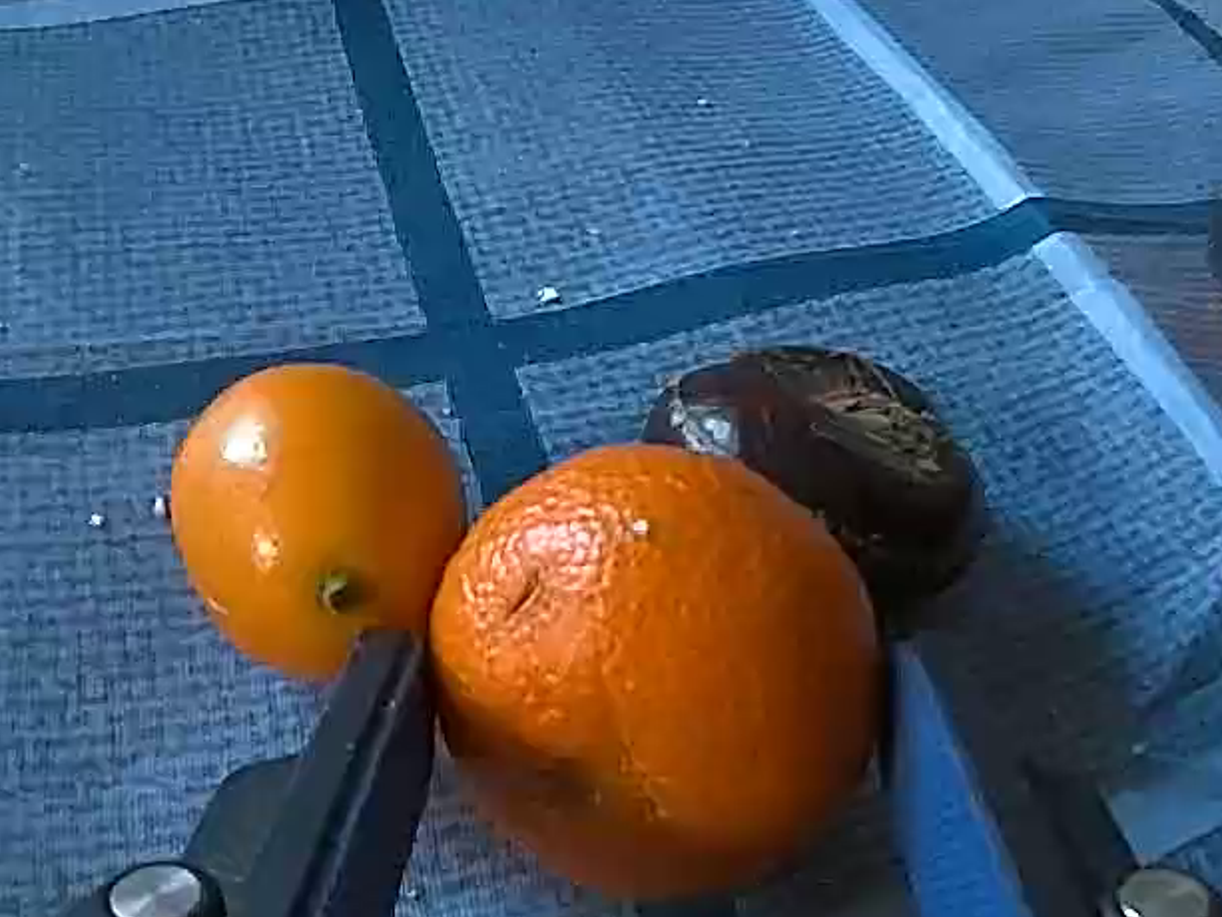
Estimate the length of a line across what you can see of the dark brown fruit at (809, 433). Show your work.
True size ≈ 4.0 cm
Edge pixels: (711, 362), (971, 551)
Apparent size = sqrt((971 - 711)^2 + (551 - 362)^2) = 321 px
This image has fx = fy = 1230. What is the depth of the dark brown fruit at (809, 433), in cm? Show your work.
Depth = focal length * true size / apparent size = 1230 * 4.0 / 321 = 15.3 cm
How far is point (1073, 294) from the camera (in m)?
0.202
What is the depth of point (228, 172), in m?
0.204
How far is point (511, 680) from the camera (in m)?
0.108
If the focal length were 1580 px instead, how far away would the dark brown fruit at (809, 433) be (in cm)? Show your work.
Depth = focal length * true size / apparent size = 1580 * 4.0 / 321 = 19.7 cm
